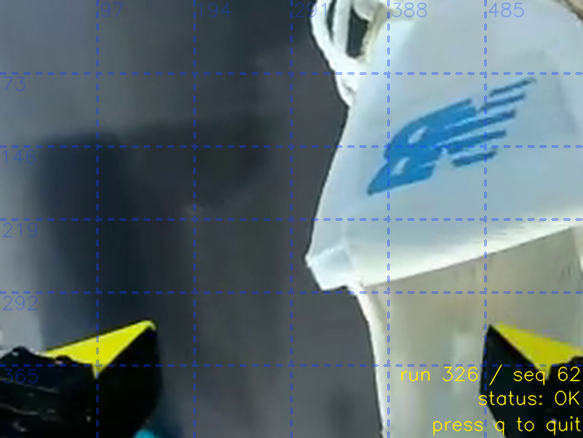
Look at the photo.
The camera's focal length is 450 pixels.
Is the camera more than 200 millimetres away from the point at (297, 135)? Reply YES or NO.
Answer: YES.
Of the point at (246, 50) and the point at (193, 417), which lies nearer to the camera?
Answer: The point at (246, 50).
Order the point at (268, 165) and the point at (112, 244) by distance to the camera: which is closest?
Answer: The point at (268, 165).
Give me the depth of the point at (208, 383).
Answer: Approximately 374 millimetres.
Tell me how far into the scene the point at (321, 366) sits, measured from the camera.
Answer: Approximately 292 millimetres.
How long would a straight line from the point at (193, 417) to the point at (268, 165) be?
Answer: Approximately 277 millimetres.
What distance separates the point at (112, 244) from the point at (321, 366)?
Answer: Approximately 235 millimetres.
